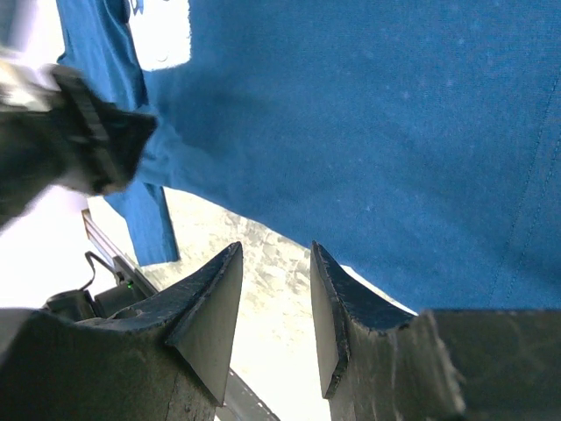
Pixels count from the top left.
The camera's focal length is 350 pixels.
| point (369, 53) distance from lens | 6.4 inches |
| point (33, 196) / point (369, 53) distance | 8.8 inches |
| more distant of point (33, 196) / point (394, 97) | Point (33, 196) |
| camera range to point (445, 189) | 6.1 inches |
